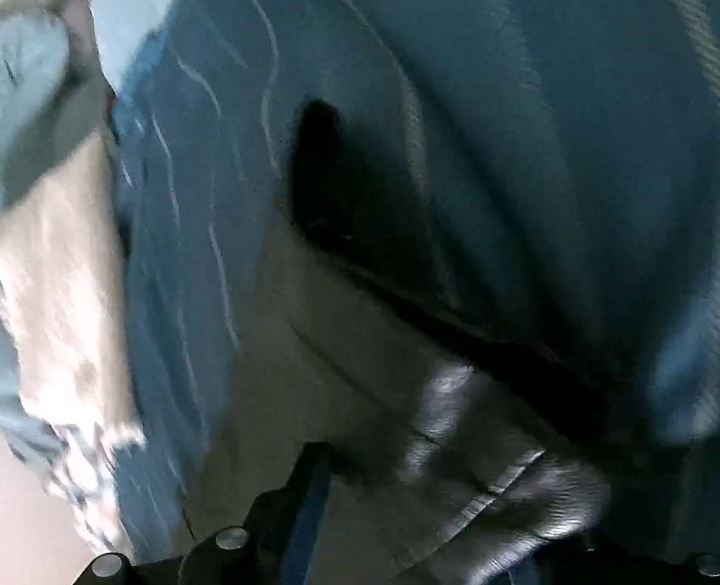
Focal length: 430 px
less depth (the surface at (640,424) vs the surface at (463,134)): The surface at (640,424)
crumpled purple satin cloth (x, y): Not in frame
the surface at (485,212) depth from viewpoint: 4.0 inches
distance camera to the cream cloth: 11.8 inches
